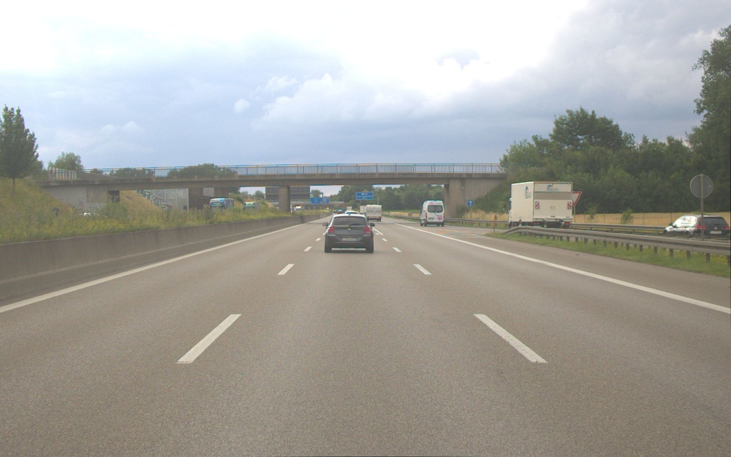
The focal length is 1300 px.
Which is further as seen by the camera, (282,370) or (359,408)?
(282,370)

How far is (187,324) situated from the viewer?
17.6 metres

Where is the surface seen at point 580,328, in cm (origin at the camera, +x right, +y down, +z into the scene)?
(289, 138, 1734)

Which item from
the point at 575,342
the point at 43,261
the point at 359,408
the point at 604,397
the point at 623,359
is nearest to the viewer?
the point at 359,408

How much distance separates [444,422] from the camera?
31.3 feet

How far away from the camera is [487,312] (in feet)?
65.2

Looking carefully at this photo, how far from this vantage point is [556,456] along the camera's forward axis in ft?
27.0

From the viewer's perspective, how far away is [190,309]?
20.1 meters

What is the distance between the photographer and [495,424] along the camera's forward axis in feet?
30.9

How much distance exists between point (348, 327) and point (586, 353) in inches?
155

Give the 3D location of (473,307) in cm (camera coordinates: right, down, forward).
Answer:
(174, 131, 2060)

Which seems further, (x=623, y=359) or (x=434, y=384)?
(x=623, y=359)

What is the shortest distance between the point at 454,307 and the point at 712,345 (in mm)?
6139

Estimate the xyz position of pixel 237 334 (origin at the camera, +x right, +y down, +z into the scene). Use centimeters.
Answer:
(-156, 136, 1622)

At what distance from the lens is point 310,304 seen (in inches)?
840

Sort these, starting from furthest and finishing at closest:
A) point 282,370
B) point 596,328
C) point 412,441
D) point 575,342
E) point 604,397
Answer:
point 596,328, point 575,342, point 282,370, point 604,397, point 412,441

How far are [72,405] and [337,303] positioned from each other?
11.2 metres

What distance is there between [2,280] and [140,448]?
14213 mm

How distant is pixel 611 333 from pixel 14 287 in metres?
10.7

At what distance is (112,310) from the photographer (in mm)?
20215

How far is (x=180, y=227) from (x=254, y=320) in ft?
88.9

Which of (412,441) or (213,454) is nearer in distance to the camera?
(213,454)

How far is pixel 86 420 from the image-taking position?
9576mm
